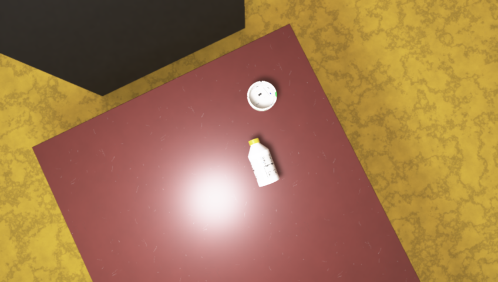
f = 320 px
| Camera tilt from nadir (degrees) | 3 |
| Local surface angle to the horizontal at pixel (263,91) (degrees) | 0 |
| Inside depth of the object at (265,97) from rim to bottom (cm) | 3.5 |
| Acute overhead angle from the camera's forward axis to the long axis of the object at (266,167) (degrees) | 22 |
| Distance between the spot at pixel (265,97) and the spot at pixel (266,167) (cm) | 21.4 |
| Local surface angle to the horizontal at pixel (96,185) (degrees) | 0 |
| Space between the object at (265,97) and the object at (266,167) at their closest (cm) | 7.9 |
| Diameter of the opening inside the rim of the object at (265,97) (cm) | 7.6 |
